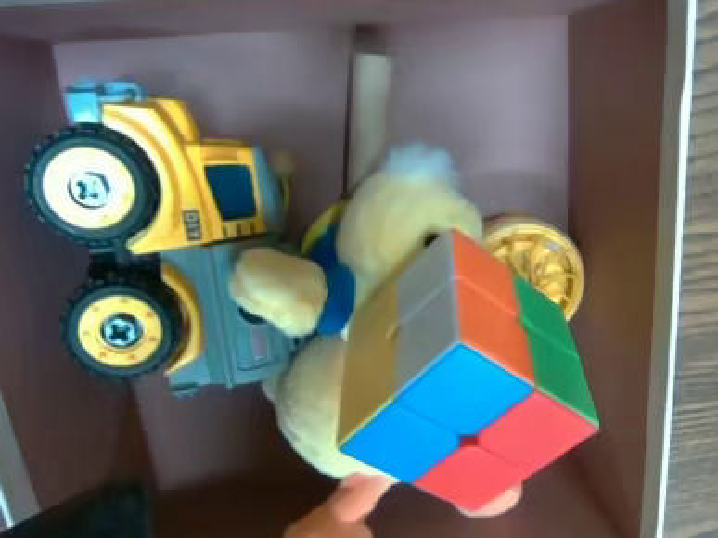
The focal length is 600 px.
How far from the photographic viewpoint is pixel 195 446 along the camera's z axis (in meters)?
0.27

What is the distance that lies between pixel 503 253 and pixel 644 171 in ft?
0.23

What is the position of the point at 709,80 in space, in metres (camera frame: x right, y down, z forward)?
(0.144, -0.078, 0.232)

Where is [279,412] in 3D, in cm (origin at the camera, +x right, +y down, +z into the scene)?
(-2.8, 5.2, 22.2)

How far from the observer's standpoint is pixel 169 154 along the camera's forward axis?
18.6 centimetres

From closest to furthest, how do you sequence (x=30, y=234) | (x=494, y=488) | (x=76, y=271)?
(x=494, y=488)
(x=30, y=234)
(x=76, y=271)

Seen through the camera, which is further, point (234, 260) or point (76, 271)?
point (76, 271)

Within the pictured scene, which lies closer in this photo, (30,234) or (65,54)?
(30,234)

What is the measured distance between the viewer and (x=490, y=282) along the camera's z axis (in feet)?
0.53

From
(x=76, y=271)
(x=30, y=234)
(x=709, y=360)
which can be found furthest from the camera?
(x=709, y=360)

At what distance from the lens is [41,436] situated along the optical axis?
0.635 feet

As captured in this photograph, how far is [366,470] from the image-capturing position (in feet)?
0.67

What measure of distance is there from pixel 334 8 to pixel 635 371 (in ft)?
0.48

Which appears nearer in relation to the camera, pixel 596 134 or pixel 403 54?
pixel 596 134

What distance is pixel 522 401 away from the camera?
0.14 meters

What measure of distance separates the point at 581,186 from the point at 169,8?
0.495 feet

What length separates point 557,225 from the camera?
0.814 ft

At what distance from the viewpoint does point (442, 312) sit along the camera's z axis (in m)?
0.15

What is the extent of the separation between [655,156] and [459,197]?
64 millimetres

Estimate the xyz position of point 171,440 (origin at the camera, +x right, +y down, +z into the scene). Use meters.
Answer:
(-0.080, 0.075, 0.273)

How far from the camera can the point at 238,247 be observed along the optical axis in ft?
0.66

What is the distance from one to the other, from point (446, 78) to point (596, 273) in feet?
0.31

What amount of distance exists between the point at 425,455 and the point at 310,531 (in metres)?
0.07
